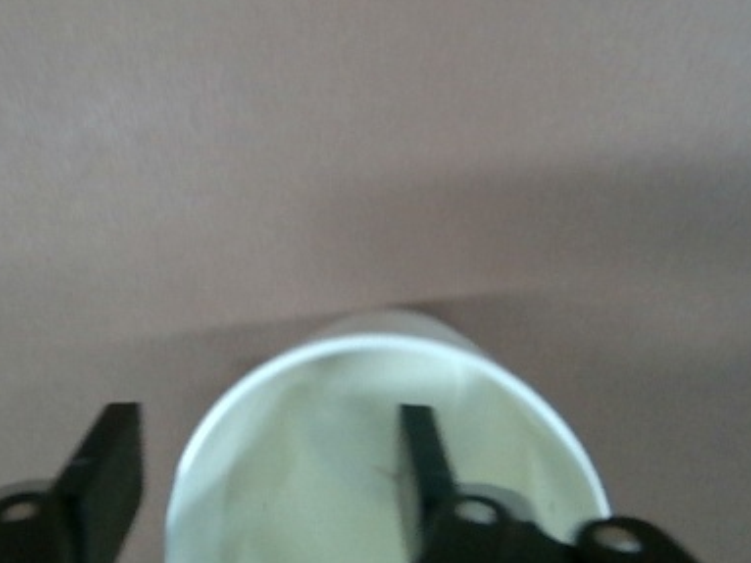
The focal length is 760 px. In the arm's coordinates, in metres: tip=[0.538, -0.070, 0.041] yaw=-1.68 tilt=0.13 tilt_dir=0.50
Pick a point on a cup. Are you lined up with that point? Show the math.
Cup: pixel (283, 536)
Where the gripper would land: (277, 443)
Gap right in the image ≈ 0.003 m
Gap up in the image ≈ -0.018 m
Image right, in the arm's axes = (cos(yaw), sin(yaw)) = (cos(-1.68), sin(-1.68)) = (-0.109, -0.994)
Image up, in the arm's axes = (-sin(yaw), cos(yaw)) = (0.994, -0.109)
Move = gap right × image right + gap up × image up = 0.003 × (-0.109, -0.994) + (-0.018) × (0.994, -0.109) = (-0.018, -0.001) m
New position = tip + move = (0.538, -0.070) + (-0.018, -0.001) = (0.520, -0.071) m
Distance to move = √((-0.018)² + (-0.001)²) = 0.018 m
Lined up (within 0.02 m)? 0.018 < 0.02, so yes
